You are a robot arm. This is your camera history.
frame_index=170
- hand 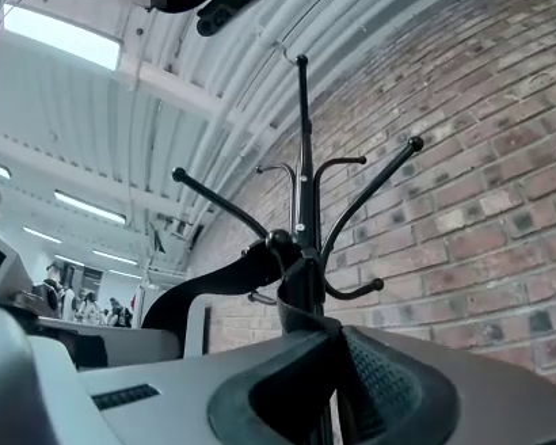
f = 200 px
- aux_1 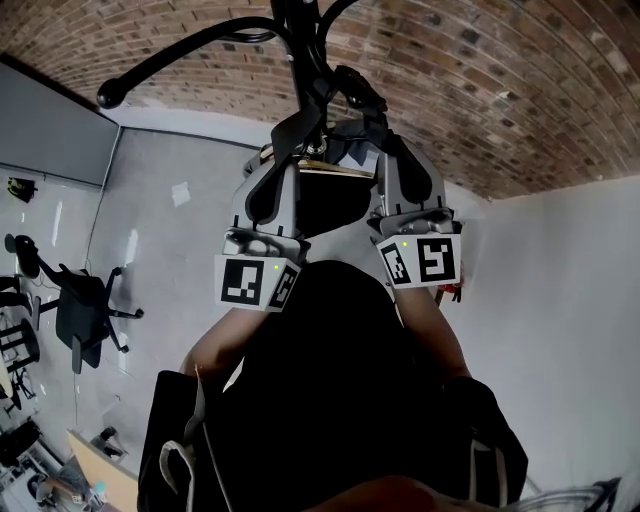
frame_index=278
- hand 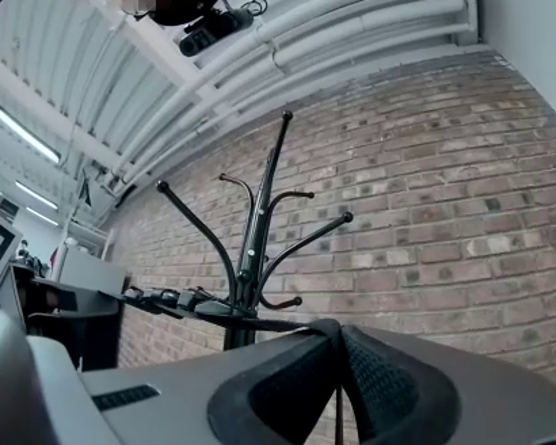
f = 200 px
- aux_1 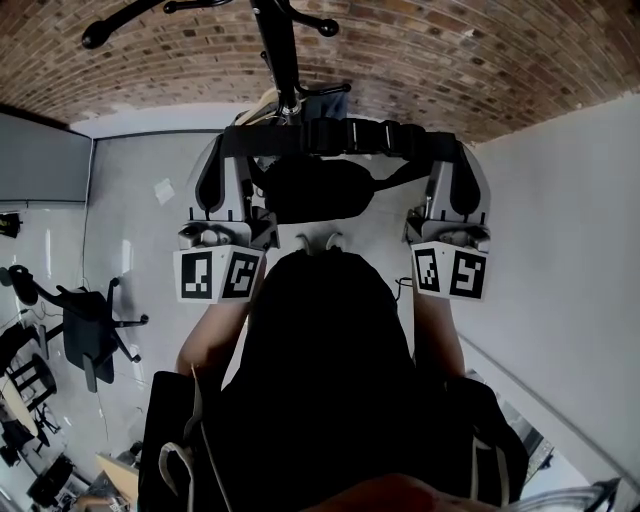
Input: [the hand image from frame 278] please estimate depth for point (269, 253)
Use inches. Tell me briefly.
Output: 30.2 inches or so.
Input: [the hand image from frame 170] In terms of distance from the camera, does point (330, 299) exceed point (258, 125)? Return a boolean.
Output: false
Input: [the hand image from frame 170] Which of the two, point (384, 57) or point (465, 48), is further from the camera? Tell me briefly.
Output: Looks like point (384, 57).
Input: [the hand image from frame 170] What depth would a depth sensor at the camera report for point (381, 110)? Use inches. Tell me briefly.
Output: Close to 24.2 inches.
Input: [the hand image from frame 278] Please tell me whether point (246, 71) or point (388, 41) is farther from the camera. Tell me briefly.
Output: Probably point (246, 71).
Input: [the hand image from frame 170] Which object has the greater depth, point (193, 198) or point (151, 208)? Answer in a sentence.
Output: Point (151, 208) is further.
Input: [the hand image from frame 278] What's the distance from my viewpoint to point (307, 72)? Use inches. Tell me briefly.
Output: Somewhere near 39.7 inches.
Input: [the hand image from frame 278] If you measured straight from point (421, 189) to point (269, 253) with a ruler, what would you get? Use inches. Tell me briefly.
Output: About 22.2 inches.
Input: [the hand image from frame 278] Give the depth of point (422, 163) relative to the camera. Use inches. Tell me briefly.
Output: Roughly 21.1 inches.
